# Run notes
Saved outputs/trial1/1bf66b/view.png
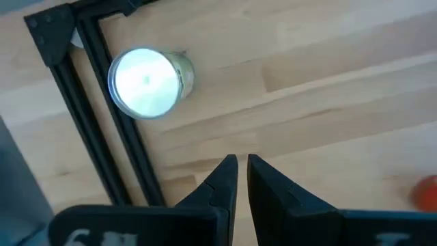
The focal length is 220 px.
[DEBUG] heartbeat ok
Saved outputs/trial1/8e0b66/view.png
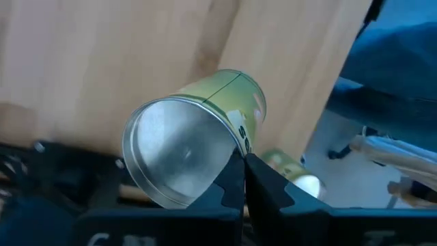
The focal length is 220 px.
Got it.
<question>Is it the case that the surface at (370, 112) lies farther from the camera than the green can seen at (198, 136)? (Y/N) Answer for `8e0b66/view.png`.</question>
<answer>Y</answer>
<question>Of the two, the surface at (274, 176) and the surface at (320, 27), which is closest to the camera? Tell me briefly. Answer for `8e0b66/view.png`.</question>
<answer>The surface at (274, 176) is closer.</answer>
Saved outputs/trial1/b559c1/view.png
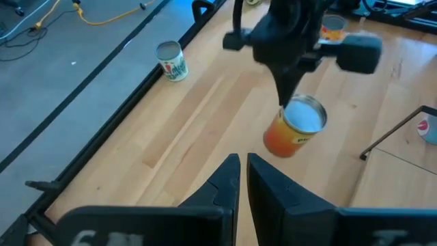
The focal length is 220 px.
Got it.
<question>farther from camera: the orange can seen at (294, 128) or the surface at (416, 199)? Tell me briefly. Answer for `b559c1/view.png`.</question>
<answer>The surface at (416, 199) is the farther one.</answer>
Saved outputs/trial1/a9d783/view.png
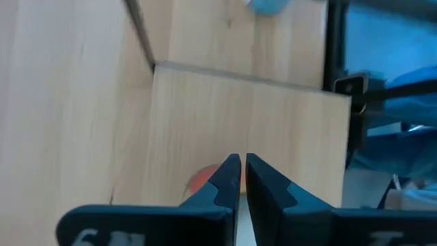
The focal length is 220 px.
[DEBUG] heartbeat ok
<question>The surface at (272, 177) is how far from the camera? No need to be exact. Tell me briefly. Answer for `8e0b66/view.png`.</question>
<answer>That's 78 mm.</answer>
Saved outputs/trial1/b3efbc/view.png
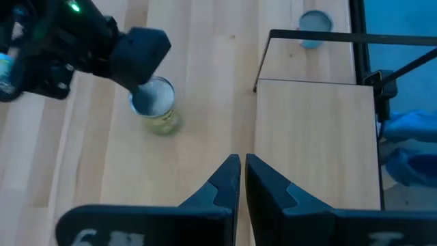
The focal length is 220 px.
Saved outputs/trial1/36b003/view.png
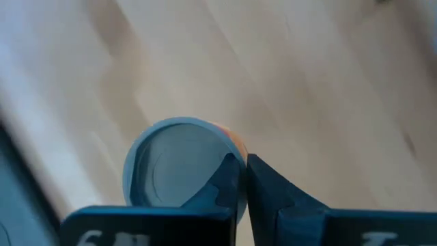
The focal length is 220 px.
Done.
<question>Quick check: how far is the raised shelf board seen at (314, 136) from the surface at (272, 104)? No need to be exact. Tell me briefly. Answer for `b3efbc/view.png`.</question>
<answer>It's about 86 mm.</answer>
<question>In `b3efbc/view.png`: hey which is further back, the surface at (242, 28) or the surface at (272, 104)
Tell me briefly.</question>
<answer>Probably the surface at (242, 28).</answer>
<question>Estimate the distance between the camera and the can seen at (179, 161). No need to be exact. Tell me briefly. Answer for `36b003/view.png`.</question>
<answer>About 113 mm from the camera.</answer>
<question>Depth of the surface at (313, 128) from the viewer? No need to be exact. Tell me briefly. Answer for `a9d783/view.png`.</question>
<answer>It's roughly 218 mm from the lens.</answer>
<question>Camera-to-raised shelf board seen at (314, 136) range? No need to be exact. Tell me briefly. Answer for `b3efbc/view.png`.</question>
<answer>It's 358 mm away.</answer>
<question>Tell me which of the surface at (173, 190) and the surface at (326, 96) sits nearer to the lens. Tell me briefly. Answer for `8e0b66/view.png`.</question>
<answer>The surface at (173, 190), by the look of it.</answer>
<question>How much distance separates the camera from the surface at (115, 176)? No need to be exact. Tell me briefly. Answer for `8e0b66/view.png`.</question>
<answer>Maybe 343 mm.</answer>
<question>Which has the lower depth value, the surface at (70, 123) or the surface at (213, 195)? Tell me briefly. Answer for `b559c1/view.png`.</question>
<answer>The surface at (213, 195), I think.</answer>
